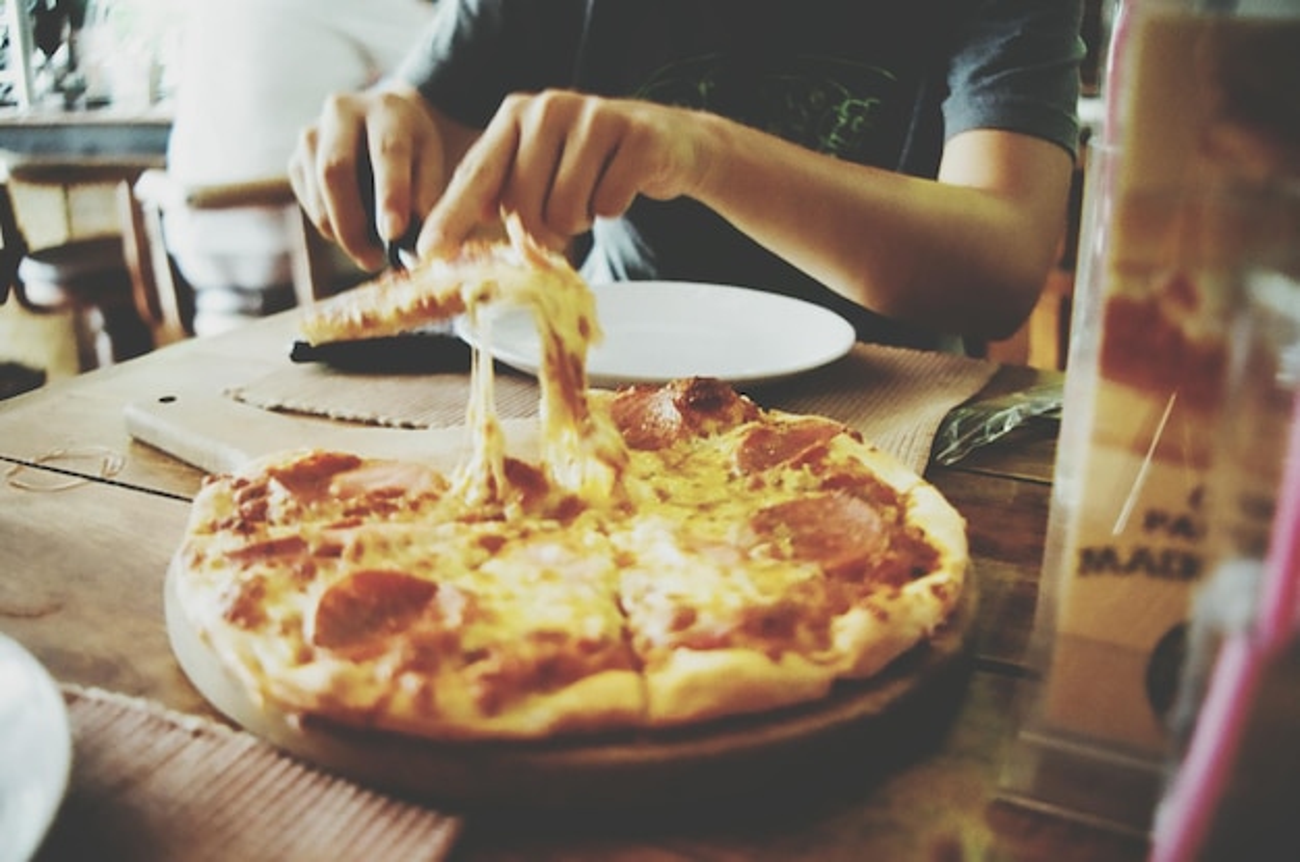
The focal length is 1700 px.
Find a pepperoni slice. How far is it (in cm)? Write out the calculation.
Position in the image: (678, 412)
Edges: (615, 418), (752, 403)
Span in the image = √((752 − 615)² + (418 − 403)²) = 138 px
Real span ≈ 6.3 cm
Depth = focal length × real span ÷ span in the image = 1700 × 6.3 ÷ 138 = 77.6 cm
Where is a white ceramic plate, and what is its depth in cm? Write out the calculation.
Position in the image: (686, 335)
Edges: (462, 335), (852, 335)
Span in the image = 852 − 462 = 390 px
Real span ≈ 21.5 cm
Depth = focal length × real span ÷ span in the image = 1700 × 21.5 ÷ 390 = 93.7 cm
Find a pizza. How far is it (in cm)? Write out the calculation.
Position in the image: (565, 557)
Edges: (173, 570), (964, 539)
Span in the image = √((964 − 173)² + (570 − 539)²) = 792 px
Real span ≈ 29.9 cm
Depth = focal length × real span ÷ span in the image = 1700 × 29.9 ÷ 792 = 64.2 cm
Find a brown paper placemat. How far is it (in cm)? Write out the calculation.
Position in the image: (831, 389)
Edges: (233, 395), (993, 370)
Span in the image = √((993 − 233)² + (395 − 370)²) = 760 px
Real span ≈ 38.5 cm
Depth = focal length × real span ÷ span in the image = 1700 × 38.5 ÷ 760 = 86.1 cm
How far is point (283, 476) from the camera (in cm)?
69.9
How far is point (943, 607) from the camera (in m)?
0.621
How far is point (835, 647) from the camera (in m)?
0.599
